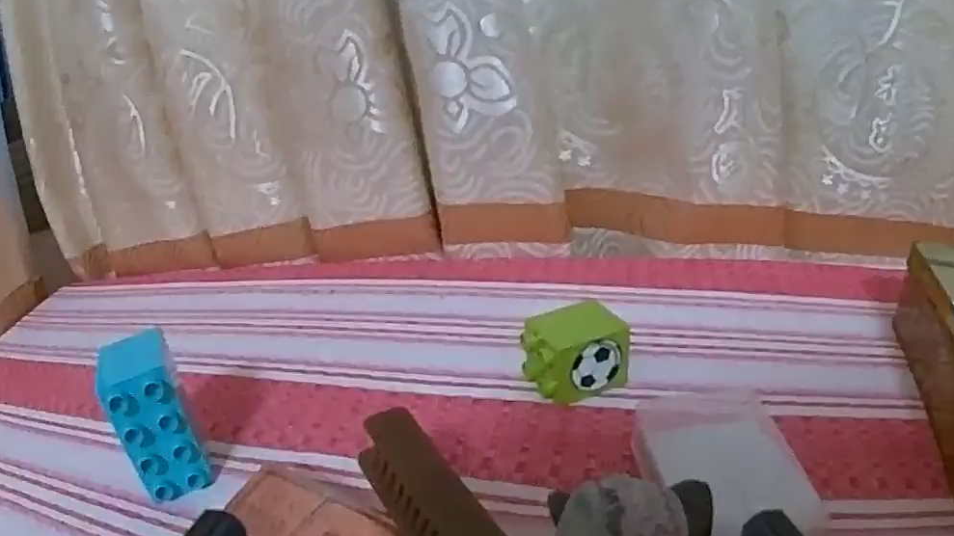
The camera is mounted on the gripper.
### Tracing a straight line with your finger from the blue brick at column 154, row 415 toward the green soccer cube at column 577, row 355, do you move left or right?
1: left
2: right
2

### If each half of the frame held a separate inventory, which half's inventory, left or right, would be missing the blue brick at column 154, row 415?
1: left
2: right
2

